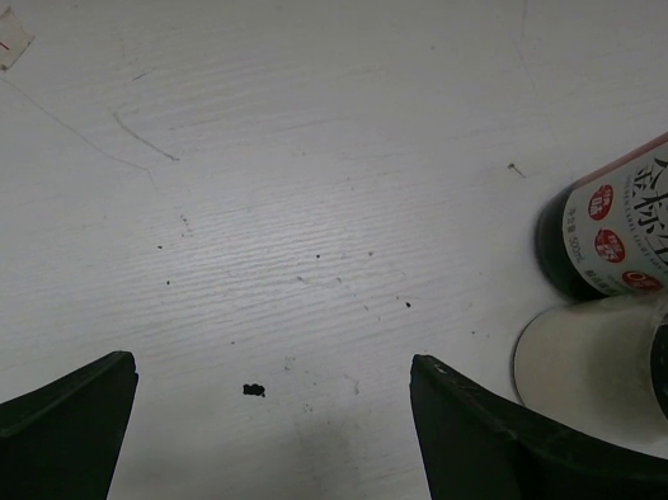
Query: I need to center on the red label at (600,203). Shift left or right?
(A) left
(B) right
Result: B
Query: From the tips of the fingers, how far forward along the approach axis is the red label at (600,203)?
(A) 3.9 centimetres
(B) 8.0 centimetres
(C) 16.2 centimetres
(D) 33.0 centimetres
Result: B
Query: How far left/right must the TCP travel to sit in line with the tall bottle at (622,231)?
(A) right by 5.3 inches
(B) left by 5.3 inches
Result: A
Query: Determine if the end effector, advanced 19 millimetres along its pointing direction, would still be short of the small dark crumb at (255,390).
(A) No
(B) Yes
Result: B
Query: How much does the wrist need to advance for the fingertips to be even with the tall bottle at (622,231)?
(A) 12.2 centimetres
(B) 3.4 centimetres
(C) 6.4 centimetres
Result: C
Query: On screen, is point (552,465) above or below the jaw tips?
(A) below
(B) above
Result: A
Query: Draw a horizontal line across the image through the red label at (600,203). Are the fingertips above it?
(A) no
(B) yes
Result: A
